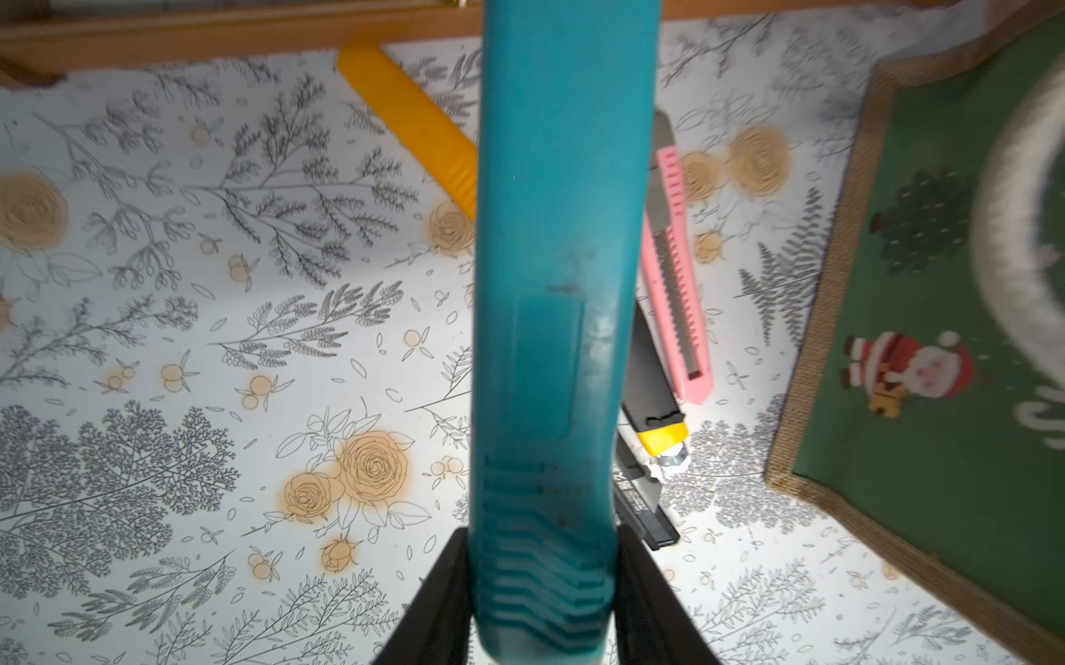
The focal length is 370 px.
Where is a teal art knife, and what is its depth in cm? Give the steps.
Position in the image: (554, 288)
Edges: (473, 326), (630, 335)
Span in pixels = √((630 − 473)² + (335 − 326)²) = 157 px
Physical span ≈ 2.7 cm
Distance from the camera = focal length × physical span ÷ span in pixels = 370 × 2.7 ÷ 157 = 6.4 cm
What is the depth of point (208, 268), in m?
0.207
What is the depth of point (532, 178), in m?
0.057
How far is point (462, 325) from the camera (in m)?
0.221
